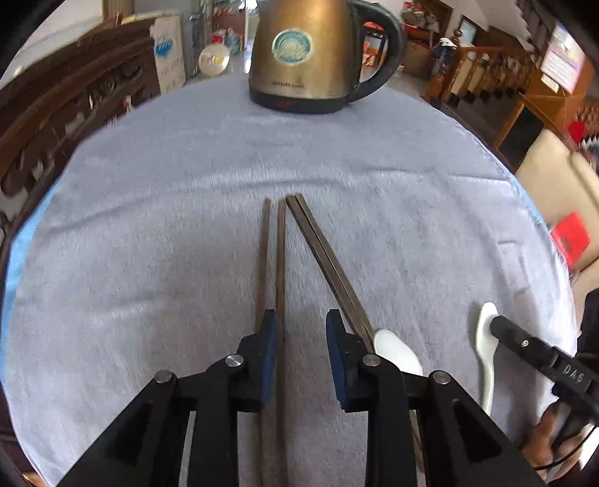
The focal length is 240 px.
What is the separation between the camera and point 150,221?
6.74 inches

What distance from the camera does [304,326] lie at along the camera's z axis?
14.3 centimetres

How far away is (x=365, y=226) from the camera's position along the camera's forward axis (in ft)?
0.630

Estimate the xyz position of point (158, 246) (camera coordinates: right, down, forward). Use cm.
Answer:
(-11.1, 0.1, 16.0)

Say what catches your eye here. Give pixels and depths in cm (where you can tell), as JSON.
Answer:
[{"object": "gold kettle", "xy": [304, 52]}, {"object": "small white spoon", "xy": [397, 354], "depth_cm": 13.1}, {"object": "tabletop", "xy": [148, 224], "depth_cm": 16.9}]

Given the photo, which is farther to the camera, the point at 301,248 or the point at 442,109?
the point at 442,109

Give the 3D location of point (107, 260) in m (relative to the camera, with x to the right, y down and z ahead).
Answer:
(-0.160, 0.011, 0.146)

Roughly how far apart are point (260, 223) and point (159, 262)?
0.085 metres

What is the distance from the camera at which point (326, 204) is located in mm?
200

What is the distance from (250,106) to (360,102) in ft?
0.618

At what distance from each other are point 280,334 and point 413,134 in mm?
346

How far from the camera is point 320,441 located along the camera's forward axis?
0.103 m

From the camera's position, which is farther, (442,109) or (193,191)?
(442,109)

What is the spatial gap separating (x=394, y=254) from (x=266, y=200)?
116 millimetres

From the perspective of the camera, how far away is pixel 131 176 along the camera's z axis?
0.199 metres

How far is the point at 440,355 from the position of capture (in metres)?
0.138

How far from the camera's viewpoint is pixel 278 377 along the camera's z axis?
0.405 feet
